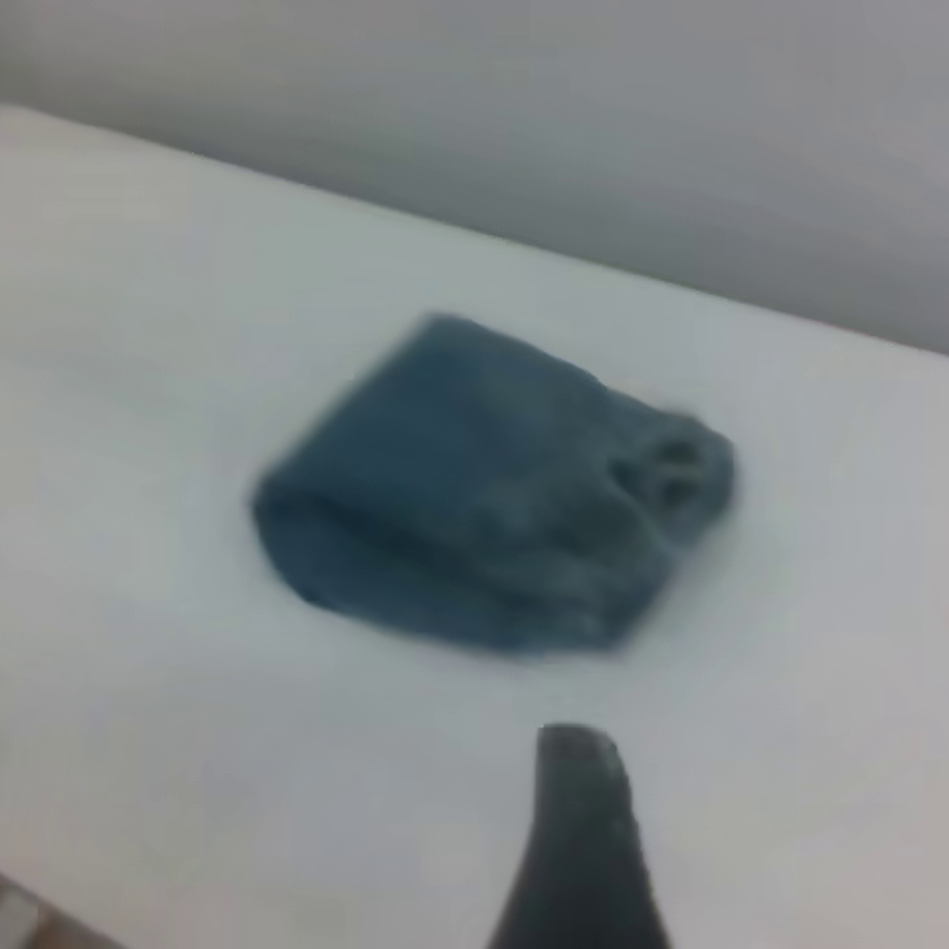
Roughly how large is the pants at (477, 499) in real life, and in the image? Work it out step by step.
True span ~ 23.3 cm
Edges: (314, 426), (666, 584)
Apparent span = sqrt((666 - 314)**2 + (584 - 426)**2) = 386 px
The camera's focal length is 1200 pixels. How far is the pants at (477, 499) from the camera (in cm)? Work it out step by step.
Depth = focal length * true span / apparent span = 1200 * 23.3 / 386 = 72.4 cm
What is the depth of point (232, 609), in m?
0.709
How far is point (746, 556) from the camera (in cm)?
71.2
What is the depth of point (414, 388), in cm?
75.8
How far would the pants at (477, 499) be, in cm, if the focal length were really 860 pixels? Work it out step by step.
Depth = focal length * true span / apparent span = 860 * 23.3 / 386 = 51.9 cm
